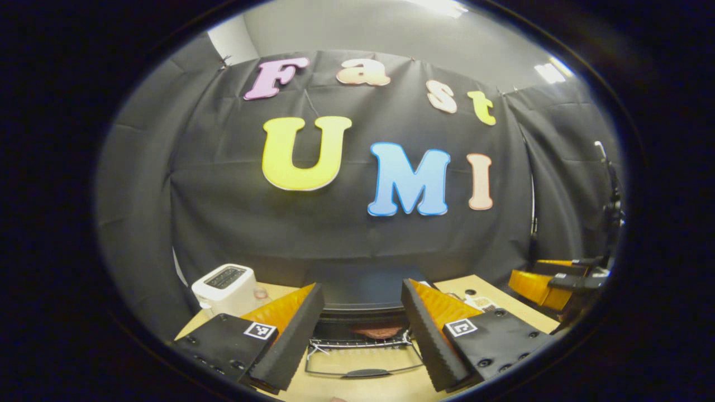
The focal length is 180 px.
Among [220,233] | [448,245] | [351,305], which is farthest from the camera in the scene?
[448,245]

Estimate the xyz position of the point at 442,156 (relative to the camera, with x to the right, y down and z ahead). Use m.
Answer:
(0.372, -0.245, 0.710)

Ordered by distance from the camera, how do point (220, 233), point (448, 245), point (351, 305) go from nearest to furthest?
point (351, 305), point (220, 233), point (448, 245)

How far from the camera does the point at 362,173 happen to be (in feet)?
2.184

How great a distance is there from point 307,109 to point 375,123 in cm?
29.2

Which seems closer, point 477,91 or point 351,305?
point 351,305

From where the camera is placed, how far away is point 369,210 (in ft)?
2.209

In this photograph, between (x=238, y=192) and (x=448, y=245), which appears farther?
(x=448, y=245)

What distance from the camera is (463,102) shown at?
685 millimetres

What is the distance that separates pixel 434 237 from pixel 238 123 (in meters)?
1.033

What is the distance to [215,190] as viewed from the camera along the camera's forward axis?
55.8cm

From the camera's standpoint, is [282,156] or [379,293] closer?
[379,293]

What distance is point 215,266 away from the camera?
0.584m

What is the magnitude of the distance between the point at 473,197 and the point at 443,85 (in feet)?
2.267

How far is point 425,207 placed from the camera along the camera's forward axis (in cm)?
70.7

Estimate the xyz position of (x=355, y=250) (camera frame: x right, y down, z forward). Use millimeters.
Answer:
(-13, 207, 676)

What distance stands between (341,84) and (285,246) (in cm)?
81.7

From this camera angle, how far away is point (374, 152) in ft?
2.181

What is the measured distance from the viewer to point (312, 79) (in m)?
0.604

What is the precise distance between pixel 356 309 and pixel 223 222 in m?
0.634

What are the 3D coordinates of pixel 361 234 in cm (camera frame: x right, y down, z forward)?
(0.9, 13.3, 67.6)

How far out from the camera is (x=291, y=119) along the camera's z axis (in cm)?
61.0

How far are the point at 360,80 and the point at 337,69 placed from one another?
13.4 cm
